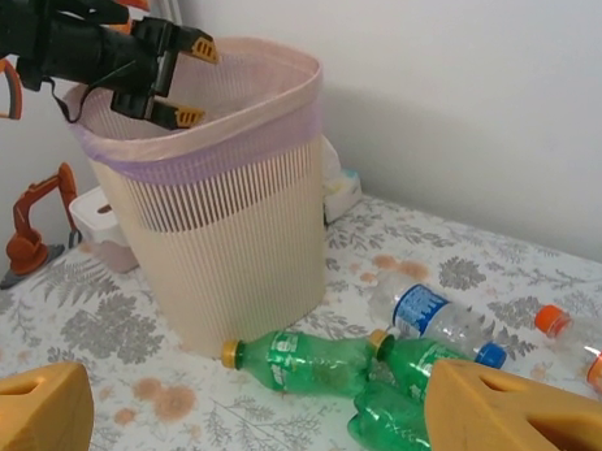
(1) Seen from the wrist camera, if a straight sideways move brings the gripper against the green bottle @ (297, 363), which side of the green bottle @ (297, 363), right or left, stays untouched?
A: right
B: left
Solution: A: right
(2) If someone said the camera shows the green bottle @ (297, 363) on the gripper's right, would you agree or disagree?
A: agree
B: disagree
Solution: A: agree
